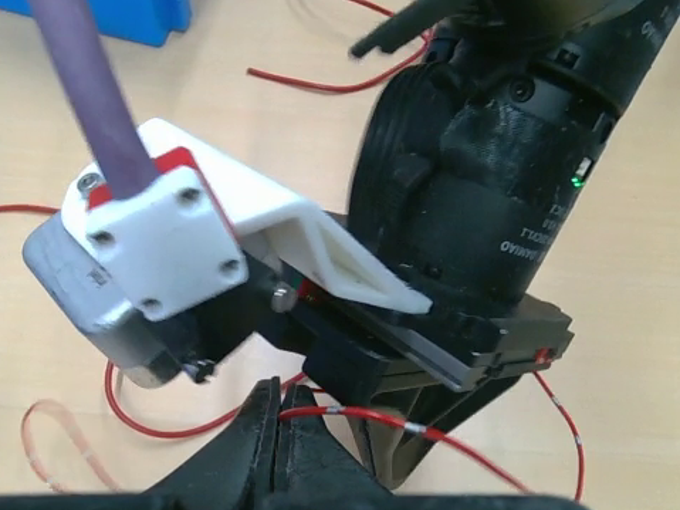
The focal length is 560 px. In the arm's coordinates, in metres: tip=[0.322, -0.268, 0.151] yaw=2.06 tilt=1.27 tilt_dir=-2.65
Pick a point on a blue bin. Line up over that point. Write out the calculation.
Blue bin: at (139, 12)
Where the gripper would land: (299, 467)
Gap right in the picture ≈ -0.100 m
Gap up in the picture ≈ 0.273 m
Picture right, in the arm's axes = (cos(yaw), sin(yaw)) = (cos(2.06), sin(2.06)) = (-0.470, 0.883)
Picture up, in the arm's axes = (-sin(yaw), cos(yaw)) = (-0.883, -0.470)
Move = gap right × picture right + gap up × picture up = -0.100 × (-0.470, 0.883) + 0.273 × (-0.883, -0.470) = (-0.194, -0.217) m
New position = tip + move = (0.322, -0.268) + (-0.194, -0.217) = (0.128, -0.485) m
Length of the move = √((-0.194)² + (-0.217)²) = 0.291 m
Lined up already (within 0.02 m)? 0.291 ≥ 0.02, so no
